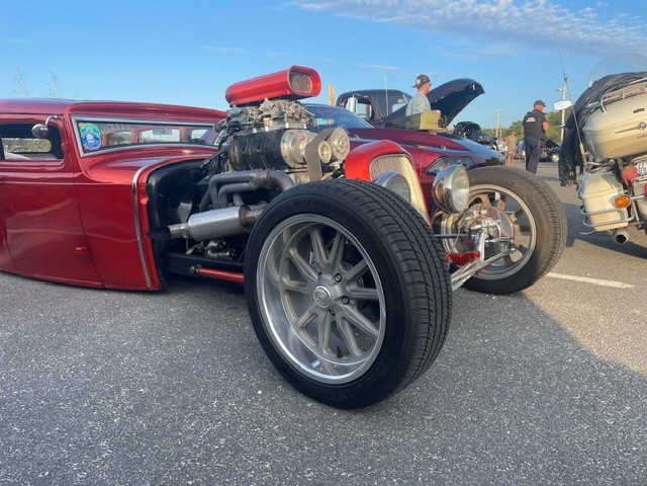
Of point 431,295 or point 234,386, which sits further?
point 234,386

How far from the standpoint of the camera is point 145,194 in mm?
3566

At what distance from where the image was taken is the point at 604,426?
2143 mm

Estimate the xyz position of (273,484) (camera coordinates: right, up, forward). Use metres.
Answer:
(-0.17, -0.84, 1.86)

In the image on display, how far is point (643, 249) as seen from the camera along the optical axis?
534cm

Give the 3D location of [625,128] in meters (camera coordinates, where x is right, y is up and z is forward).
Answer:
(2.48, 0.94, 4.37)

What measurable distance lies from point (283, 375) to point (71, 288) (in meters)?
2.57

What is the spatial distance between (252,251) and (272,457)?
888mm

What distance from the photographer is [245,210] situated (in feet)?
10.2

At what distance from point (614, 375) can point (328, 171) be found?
75.9 inches

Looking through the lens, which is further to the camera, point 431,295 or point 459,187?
point 459,187

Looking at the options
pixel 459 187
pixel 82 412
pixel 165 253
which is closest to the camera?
pixel 82 412

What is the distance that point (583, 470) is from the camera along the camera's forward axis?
1879 mm

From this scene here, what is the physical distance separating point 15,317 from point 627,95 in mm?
5057

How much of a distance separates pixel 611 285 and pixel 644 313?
72 cm

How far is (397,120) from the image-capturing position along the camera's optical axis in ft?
22.4

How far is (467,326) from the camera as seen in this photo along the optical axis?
3.25 metres

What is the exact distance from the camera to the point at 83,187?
369cm

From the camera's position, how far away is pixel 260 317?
2479 millimetres

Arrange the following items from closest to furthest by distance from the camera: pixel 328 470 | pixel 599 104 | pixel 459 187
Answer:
pixel 328 470 < pixel 459 187 < pixel 599 104

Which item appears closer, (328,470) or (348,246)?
(328,470)

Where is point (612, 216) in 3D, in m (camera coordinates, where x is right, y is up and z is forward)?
(2.52, 0.23, 4.65)

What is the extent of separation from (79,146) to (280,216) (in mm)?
2219
